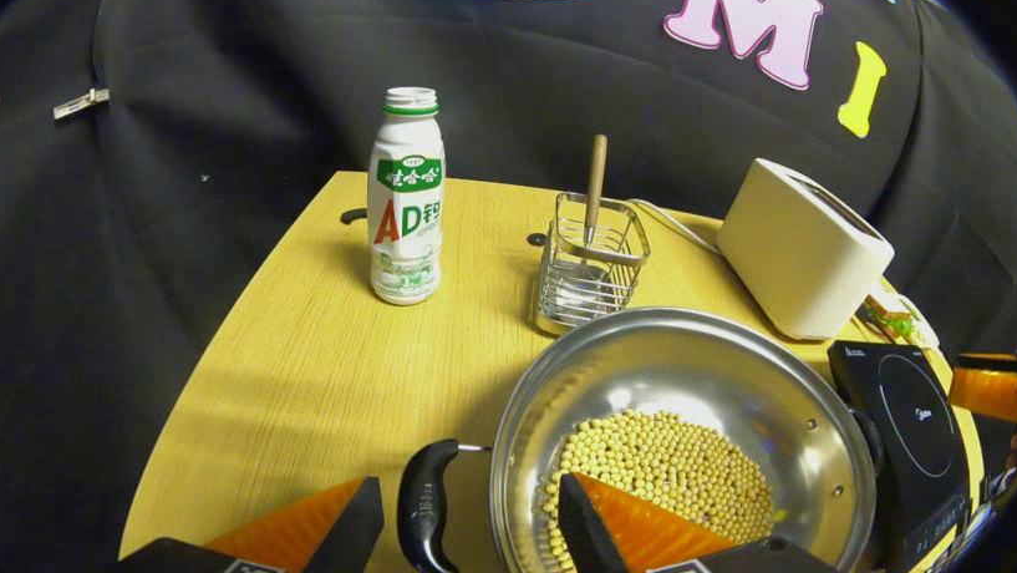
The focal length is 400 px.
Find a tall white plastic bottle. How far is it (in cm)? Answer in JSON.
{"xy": [408, 148], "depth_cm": 25.1}
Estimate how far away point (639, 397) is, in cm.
26.9
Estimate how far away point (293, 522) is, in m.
0.098
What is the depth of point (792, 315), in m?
0.343
